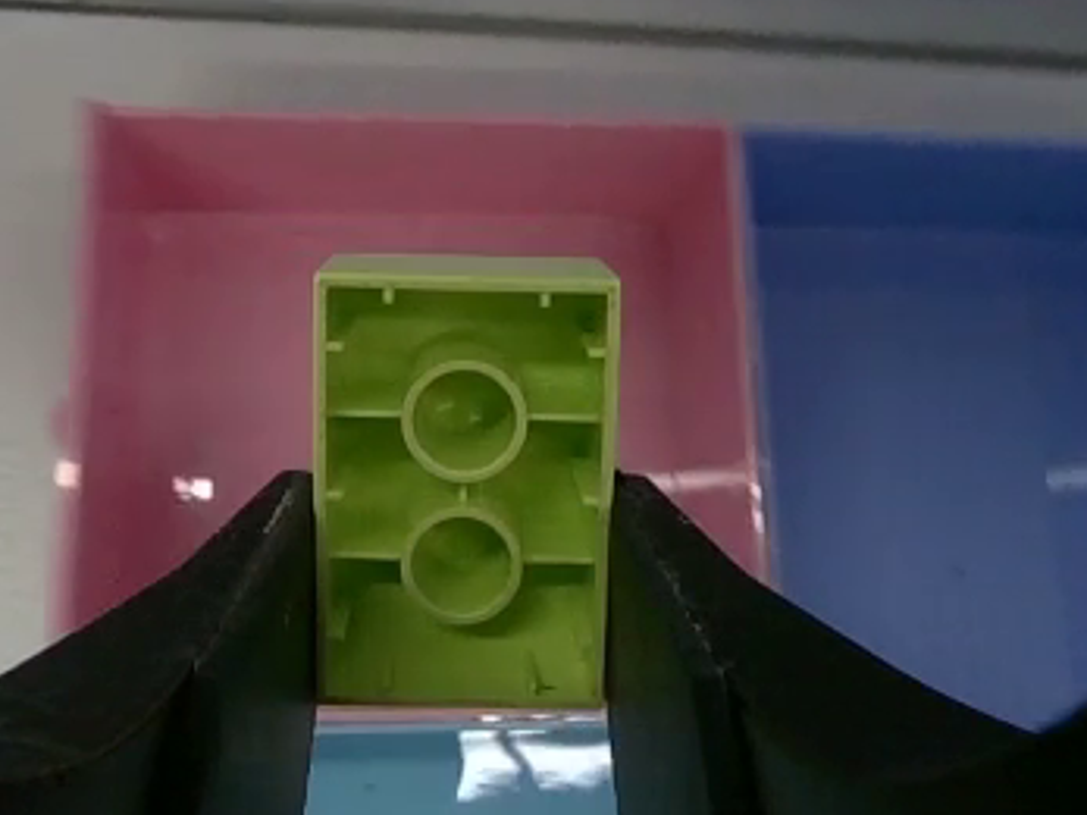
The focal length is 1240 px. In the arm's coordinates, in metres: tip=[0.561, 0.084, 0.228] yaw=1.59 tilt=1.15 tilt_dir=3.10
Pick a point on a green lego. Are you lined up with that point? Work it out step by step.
Green lego: pixel (465, 371)
Going straight down, the gripper lands at: (459, 500)
Gap right in the picture: about -0.002 m
Gap up in the picture: about 0.010 m
Picture right, in the arm's axes = (cos(yaw), sin(yaw)) = (cos(1.59), sin(1.59)) = (-0.019, 1.000)
Picture up, in the arm's axes = (-sin(yaw), cos(yaw)) = (-1.000, -0.019)
Move = gap right * picture right + gap up * picture up = -0.002 * (-0.019, 1.000) + 0.010 * (-1.000, -0.019) = (-0.010, -0.002) m
New position = tip + move = (0.561, 0.084) + (-0.010, -0.002) = (0.551, 0.082) m
Distance to move = sqrt((-0.010)^2 + (-0.002)^2) = 0.010 m
Lined up (within 0.02 m)? 0.010 < 0.02, so yes
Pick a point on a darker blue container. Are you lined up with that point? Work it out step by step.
Darker blue container: pixel (1072, 449)
Going straight down, the gripper lands at: (459, 500)
Gap right in the picture: about 0.215 m
Gap up in the picture: about 0.050 m
Picture right, in the arm's axes = (cos(yaw), sin(yaw)) = (cos(1.59), sin(1.59)) = (-0.019, 1.000)
Picture up, in the arm's axes = (-sin(yaw), cos(yaw)) = (-1.000, -0.019)
Move = gap right * picture right + gap up * picture up = 0.215 * (-0.019, 1.000) + 0.050 * (-1.000, -0.019) = (-0.054, 0.214) m
New position = tip + move = (0.561, 0.084) + (-0.054, 0.214) = (0.507, 0.298) m
Distance to move = sqrt((-0.054)^2 + 0.214^2) = 0.221 m
Lined up (within 0.02 m)? 0.221 >= 0.02, so no
